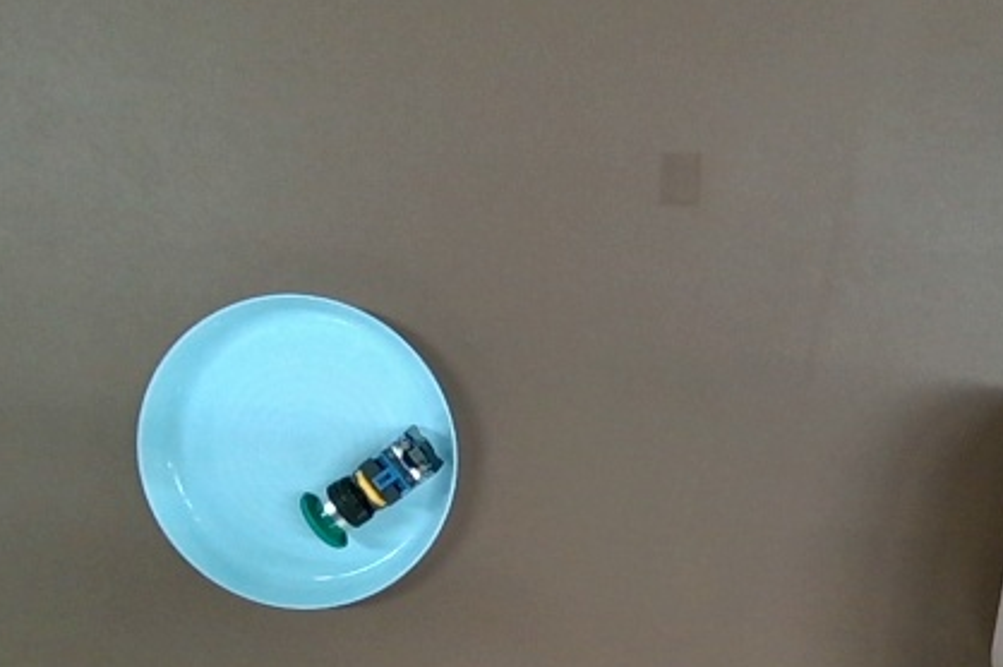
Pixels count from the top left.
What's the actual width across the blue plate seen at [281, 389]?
0.185 m
